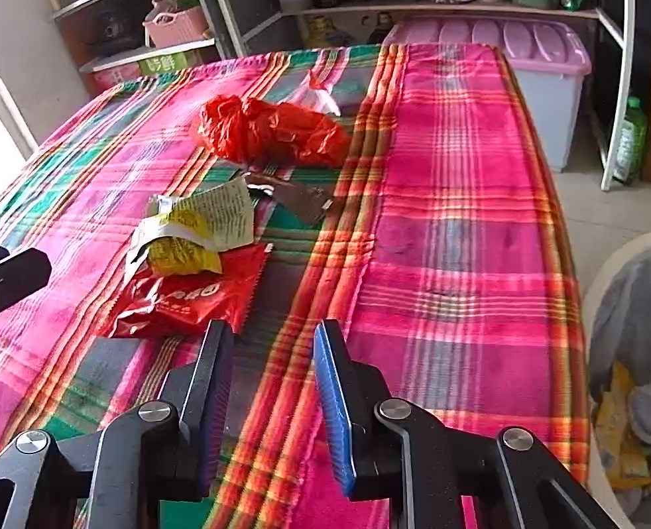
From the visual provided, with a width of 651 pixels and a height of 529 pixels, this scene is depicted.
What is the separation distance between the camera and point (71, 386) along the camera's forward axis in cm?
19.3

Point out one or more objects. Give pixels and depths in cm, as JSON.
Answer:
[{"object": "dark wrapper", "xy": [296, 198], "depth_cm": 25.3}, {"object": "yellow-and-white wrapper", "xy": [200, 225], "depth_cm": 24.8}, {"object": "crumpled red plastic bag", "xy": [273, 132], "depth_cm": 27.3}, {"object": "pink-lidded storage box", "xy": [518, 52], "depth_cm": 79.7}, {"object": "flat red snack packet", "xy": [187, 301], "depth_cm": 21.1}]

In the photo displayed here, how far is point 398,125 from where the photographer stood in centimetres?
30.3

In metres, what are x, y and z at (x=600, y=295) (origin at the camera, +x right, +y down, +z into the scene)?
(0.174, 0.023, 0.214)

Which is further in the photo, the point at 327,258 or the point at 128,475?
the point at 327,258

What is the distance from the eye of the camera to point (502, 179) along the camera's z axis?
0.239m

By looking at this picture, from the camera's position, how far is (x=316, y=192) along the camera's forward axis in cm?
25.5

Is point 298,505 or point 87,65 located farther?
point 87,65

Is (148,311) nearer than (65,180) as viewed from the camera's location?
Yes

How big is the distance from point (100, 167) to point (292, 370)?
0.324 meters

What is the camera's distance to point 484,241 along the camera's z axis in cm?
21.2

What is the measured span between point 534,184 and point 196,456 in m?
0.242

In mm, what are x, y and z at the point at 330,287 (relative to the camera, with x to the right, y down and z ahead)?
(3, 12, 212)

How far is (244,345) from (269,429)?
47 mm

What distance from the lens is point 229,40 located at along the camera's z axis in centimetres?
98.0

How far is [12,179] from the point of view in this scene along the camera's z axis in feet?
1.358

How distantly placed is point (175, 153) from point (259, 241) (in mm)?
166

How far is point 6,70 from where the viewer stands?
0.961 metres
